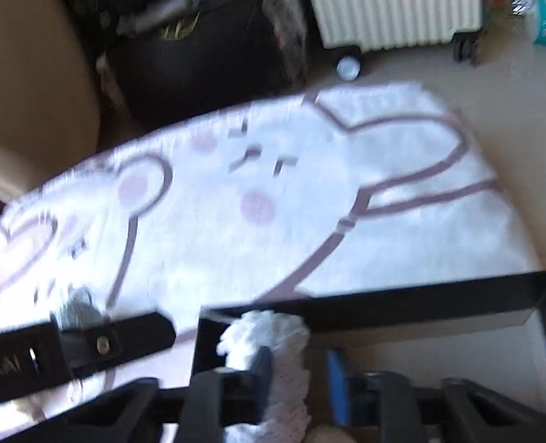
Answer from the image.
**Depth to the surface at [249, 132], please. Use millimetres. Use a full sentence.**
Relative to the camera, the surface at [249, 132] sits at a depth of 404 mm.

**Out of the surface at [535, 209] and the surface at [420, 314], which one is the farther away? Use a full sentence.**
Ranking the surface at [535, 209] and the surface at [420, 314] by depth, the farther comes out as the surface at [535, 209].

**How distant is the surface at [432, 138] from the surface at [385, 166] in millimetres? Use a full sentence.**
The real-world distance between the surface at [385, 166] and the surface at [432, 138] is approximately 60 mm.

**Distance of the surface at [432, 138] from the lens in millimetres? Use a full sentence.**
The z-distance from the camera to the surface at [432, 138] is 326 mm.

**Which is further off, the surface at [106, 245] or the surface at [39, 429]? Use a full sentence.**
In terms of distance to the camera, between the surface at [106, 245] and the surface at [39, 429] the larger belongs to the surface at [106, 245].

